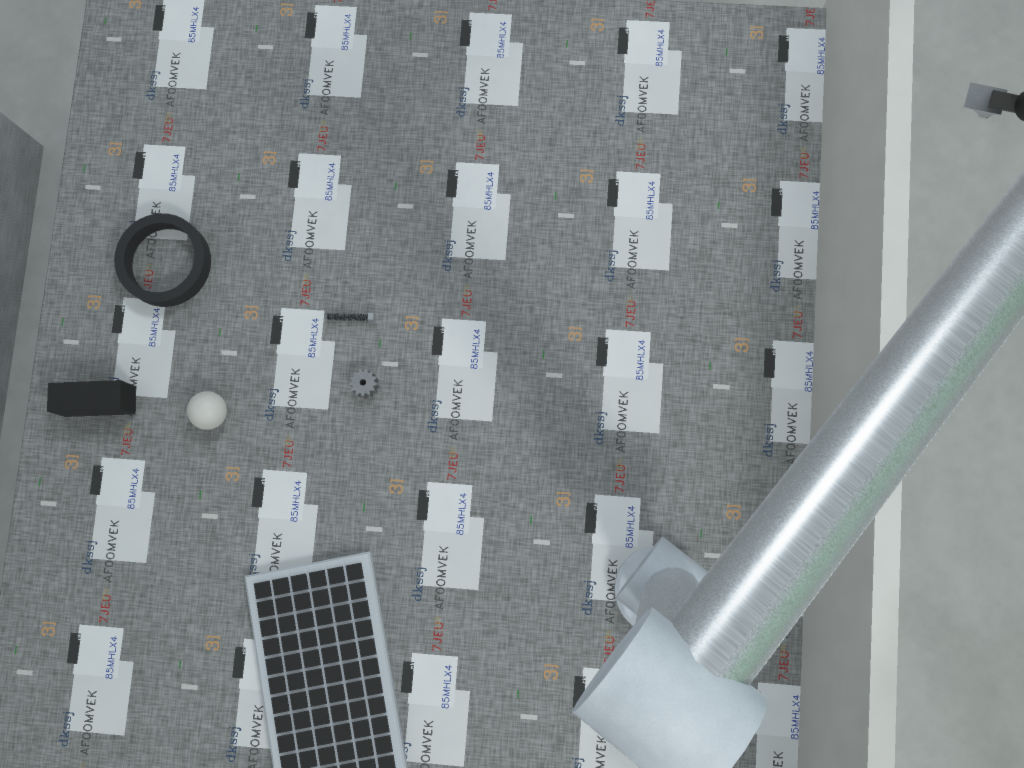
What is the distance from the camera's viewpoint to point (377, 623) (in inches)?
45.08

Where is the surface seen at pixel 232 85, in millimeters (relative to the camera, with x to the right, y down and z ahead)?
(-308, -329, 1260)

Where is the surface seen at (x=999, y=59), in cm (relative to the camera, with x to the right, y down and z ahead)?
(79.4, -52.9, 186.2)

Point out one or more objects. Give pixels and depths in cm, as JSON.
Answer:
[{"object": "block", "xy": [91, 398], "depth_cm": 116.8}, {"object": "ball", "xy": [206, 410], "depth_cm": 116.3}]

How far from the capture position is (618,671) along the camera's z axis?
542mm

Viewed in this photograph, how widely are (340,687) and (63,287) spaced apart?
522 mm

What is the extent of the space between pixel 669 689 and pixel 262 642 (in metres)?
0.70

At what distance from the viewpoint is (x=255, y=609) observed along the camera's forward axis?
1154 mm

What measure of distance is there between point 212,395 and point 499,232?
0.34 meters

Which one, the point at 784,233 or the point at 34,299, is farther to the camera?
the point at 34,299

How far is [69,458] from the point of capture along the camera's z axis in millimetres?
1203

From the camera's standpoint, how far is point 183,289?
1.20 meters

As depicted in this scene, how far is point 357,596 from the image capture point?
1.15 m

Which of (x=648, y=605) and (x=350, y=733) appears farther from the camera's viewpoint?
(x=350, y=733)

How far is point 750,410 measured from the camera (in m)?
1.17

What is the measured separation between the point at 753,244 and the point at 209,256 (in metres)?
0.58

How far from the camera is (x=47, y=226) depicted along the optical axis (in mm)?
1904

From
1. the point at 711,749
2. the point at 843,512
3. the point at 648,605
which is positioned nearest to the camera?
the point at 711,749
